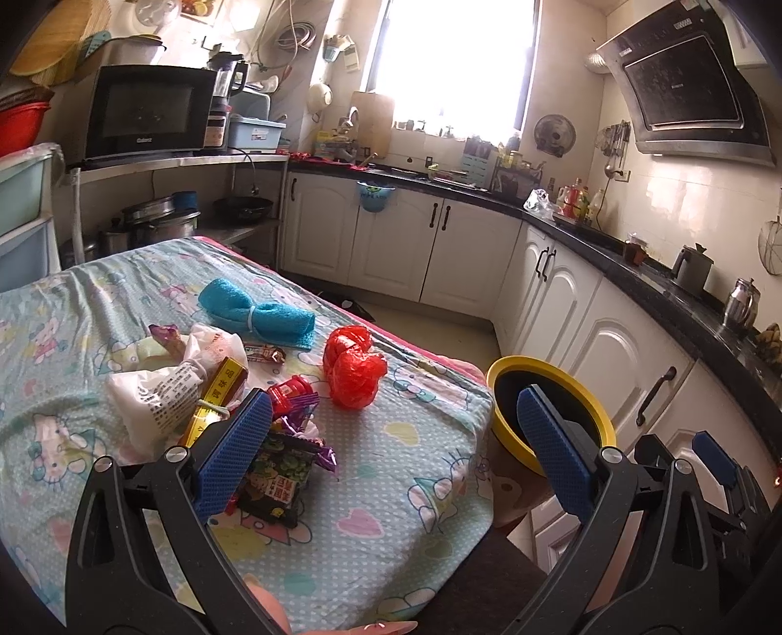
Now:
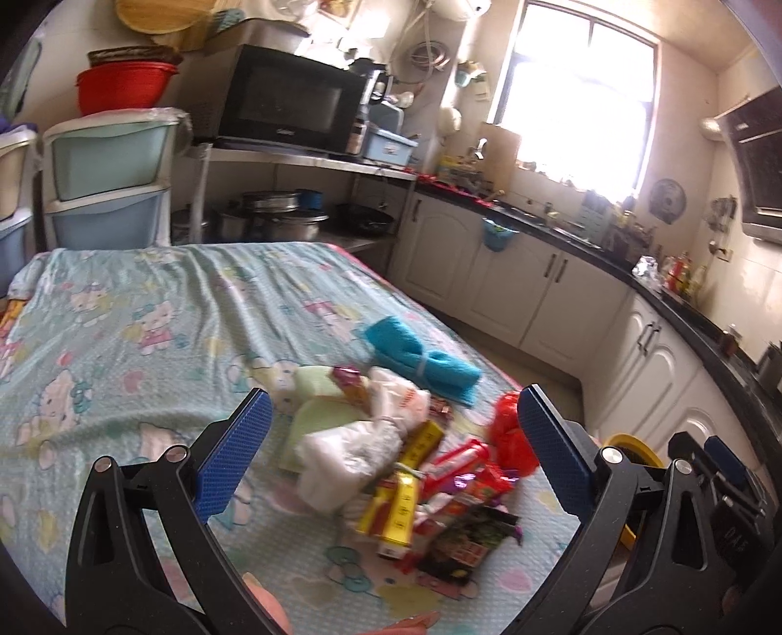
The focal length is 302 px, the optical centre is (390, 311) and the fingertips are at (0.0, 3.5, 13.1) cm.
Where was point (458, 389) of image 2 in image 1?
[293, 335]
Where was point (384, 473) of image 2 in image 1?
[188, 411]
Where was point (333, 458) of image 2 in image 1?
[126, 392]
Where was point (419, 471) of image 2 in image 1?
[222, 407]
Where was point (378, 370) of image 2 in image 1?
[197, 325]
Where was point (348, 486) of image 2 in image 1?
[144, 418]
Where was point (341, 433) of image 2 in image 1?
[141, 374]
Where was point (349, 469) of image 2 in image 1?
[140, 401]
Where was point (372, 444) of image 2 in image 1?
[166, 381]
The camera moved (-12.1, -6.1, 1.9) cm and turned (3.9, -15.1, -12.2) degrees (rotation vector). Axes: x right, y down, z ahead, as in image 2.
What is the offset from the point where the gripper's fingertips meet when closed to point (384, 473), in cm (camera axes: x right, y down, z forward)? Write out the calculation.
Same point in image 1: (188, 411)
Lens distortion: too large to triangulate
Depth ≈ 21.2 cm
Right of the camera ≈ -0.5 cm
Down from the camera ≈ 12.7 cm
From the fingertips = (right, down, depth) − fingertips = (-0.5, 12.7, 21.2) − (0.0, 3.5, 13.1) = (-0.5, 9.2, 8.1) cm
Is that point where the fingertips would close? no
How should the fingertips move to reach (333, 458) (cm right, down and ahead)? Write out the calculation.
Same point in image 1: (126, 392)
Lens distortion: too large to triangulate
Depth ≈ 17.3 cm
Right of the camera ≈ -3.6 cm
Down from the camera ≈ 9.3 cm
From the fingertips = (right, down, depth) − fingertips = (-3.6, 9.3, 17.3) − (0.0, 3.5, 13.1) = (-3.6, 5.8, 4.2) cm
Is that point where the fingertips would close? no
